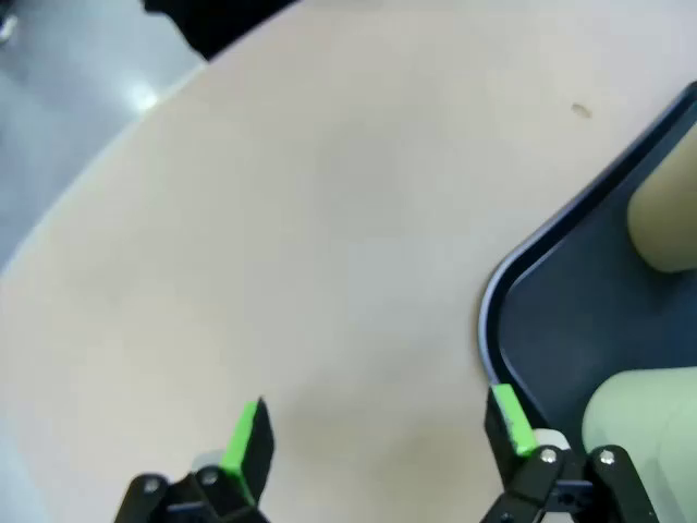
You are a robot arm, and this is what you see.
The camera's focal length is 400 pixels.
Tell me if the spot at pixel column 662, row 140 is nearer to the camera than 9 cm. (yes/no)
No
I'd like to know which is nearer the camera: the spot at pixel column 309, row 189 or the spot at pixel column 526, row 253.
The spot at pixel column 526, row 253
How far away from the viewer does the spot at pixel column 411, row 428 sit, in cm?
22.3 cm
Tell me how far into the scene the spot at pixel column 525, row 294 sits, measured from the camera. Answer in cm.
22.3 cm
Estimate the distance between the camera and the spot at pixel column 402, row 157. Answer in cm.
25.6 cm
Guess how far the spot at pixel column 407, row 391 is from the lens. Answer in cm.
22.8 cm
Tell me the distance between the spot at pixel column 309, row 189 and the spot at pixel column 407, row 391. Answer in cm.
14.6 cm
